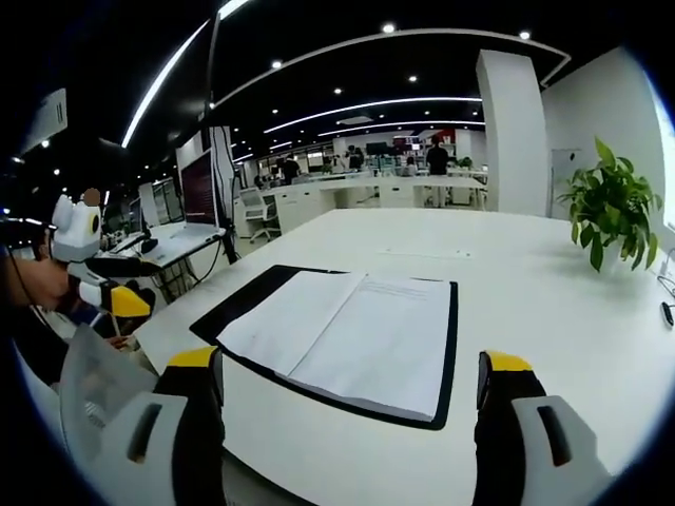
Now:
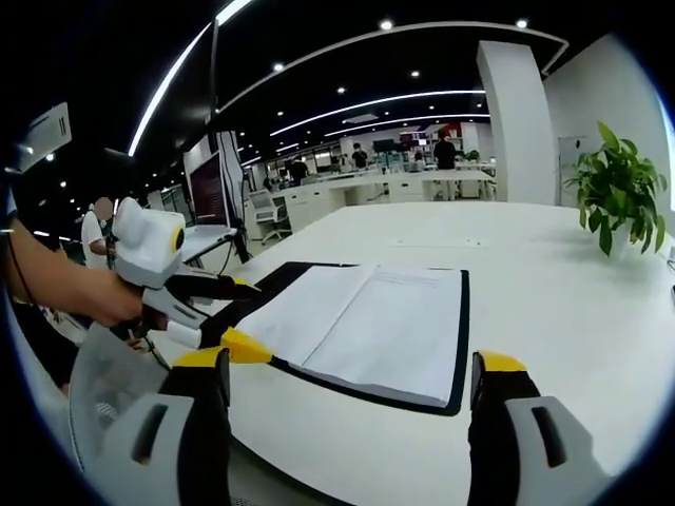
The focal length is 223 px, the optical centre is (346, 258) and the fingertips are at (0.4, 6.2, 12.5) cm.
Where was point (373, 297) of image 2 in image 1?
[361, 307]
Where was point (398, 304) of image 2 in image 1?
[386, 315]
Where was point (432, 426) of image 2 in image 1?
[419, 439]
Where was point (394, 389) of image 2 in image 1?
[381, 403]
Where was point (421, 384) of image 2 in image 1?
[407, 399]
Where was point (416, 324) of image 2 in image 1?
[403, 337]
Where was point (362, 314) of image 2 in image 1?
[349, 325]
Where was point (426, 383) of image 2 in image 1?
[412, 398]
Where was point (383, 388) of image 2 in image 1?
[370, 402]
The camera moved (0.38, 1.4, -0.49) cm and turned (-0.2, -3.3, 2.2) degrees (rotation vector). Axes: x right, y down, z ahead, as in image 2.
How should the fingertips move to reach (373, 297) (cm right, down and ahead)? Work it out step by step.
Same point in image 1: (361, 307)
Lens distortion: small
Without the rotation = (361, 307) rotated by (0.2, 3.3, -2.2) degrees = (376, 306)
Parallax in y = 306 − 297 = 9 px, too small to triangulate
Depth ≈ 38.3 cm
Right of the camera ≈ 4.9 cm
Down from the camera ≈ 6.9 cm
Offset = (right, down, depth) − fingertips = (4.9, 6.9, 38.3) − (0.4, 6.2, 12.5) = (4.5, 0.7, 25.8) cm
Is that point where the fingertips would close? no
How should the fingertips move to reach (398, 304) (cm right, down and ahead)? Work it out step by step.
Same point in image 1: (386, 315)
Lens distortion: small
Without the rotation = (386, 315) rotated by (0.2, 3.3, -2.2) degrees = (402, 313)
Parallax in y = 313 − 304 = 9 px, too small to triangulate
Depth ≈ 35.4 cm
Right of the camera ≈ 8.5 cm
Down from the camera ≈ 7.5 cm
Offset = (right, down, depth) − fingertips = (8.5, 7.5, 35.4) − (0.4, 6.2, 12.5) = (8.1, 1.3, 22.9) cm
Is that point where the fingertips would close? no
